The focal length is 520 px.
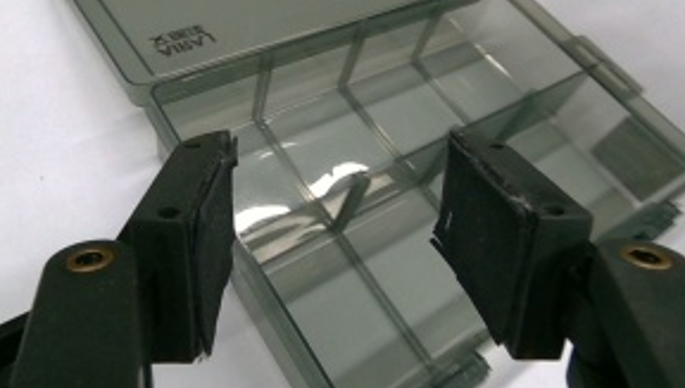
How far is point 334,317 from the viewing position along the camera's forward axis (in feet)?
0.631

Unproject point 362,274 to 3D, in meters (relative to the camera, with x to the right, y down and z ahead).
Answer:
(0.007, 0.031, 0.204)

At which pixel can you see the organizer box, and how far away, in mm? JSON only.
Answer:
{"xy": [419, 184], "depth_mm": 233}

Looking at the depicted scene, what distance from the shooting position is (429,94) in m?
0.267

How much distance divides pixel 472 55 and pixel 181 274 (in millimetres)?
254

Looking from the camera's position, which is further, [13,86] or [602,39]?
[602,39]

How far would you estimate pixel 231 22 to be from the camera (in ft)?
0.834

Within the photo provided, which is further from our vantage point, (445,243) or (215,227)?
(445,243)

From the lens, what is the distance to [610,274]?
0.072m

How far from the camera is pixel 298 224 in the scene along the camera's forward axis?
20.7cm

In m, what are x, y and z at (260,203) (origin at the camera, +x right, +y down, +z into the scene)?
(-0.034, 0.004, 0.209)

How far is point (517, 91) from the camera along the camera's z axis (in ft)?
0.935

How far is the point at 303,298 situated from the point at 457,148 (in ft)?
0.355

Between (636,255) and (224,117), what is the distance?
0.175m

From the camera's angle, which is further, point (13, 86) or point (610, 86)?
point (610, 86)

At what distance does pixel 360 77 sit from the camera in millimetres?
258

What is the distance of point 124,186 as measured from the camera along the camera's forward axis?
19.7 cm

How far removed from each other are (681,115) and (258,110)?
252 mm
